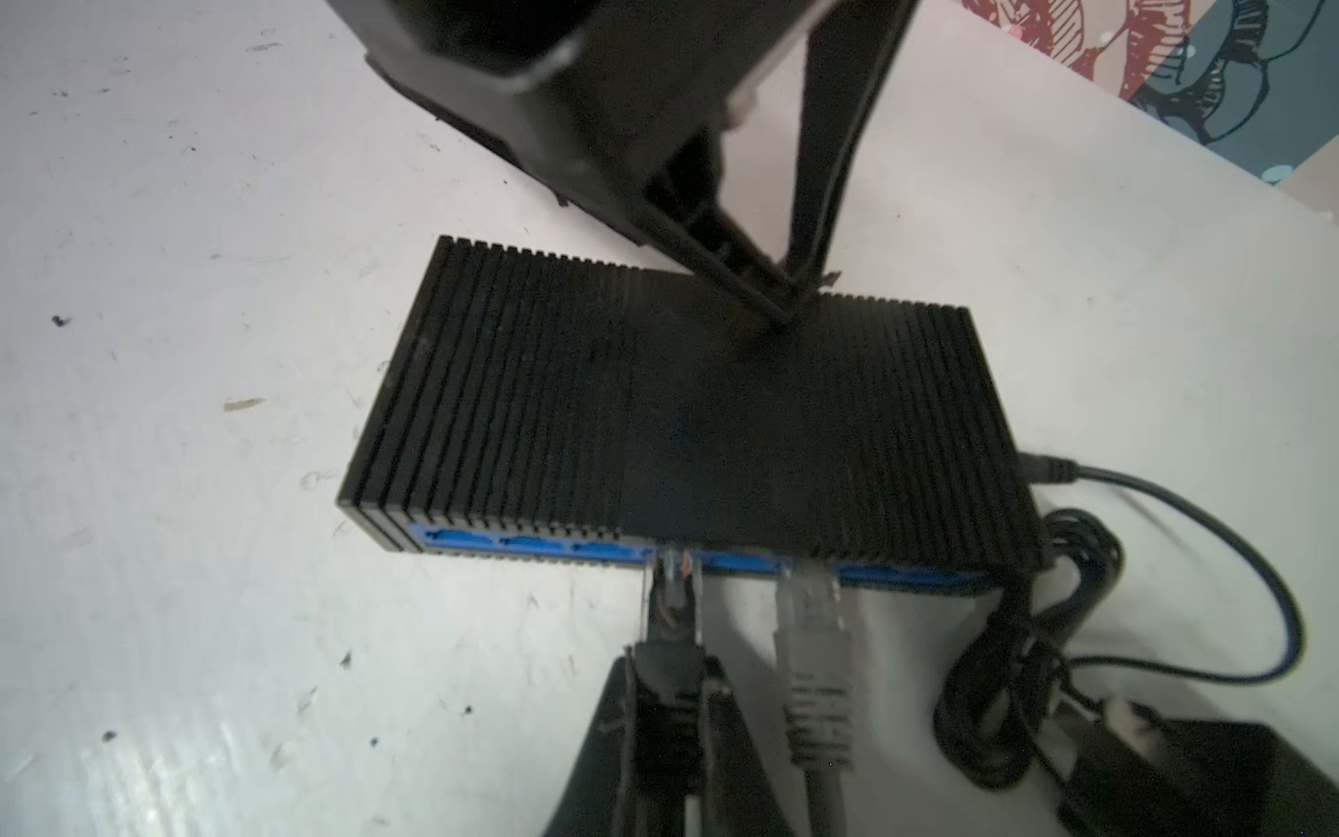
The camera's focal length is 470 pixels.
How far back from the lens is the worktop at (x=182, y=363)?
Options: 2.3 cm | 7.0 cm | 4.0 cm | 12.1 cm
12.1 cm
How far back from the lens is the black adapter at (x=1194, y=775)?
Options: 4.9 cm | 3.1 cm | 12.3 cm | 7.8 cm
7.8 cm
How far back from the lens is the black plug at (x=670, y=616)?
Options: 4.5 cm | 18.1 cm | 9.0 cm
9.0 cm
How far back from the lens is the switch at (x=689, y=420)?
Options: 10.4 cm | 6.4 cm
10.4 cm
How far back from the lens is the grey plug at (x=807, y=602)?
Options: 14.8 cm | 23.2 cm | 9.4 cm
9.4 cm
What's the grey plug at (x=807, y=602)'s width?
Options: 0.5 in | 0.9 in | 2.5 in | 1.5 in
0.5 in
